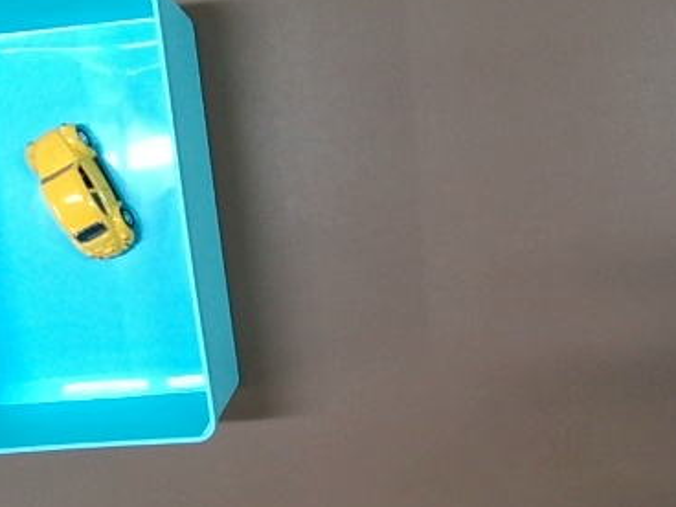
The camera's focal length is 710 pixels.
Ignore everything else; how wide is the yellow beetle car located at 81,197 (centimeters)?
Somewhere near 4.8 centimeters.
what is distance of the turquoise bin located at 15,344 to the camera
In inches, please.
It's 23.8 inches away.
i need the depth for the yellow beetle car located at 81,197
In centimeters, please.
54.1 centimeters, roughly.
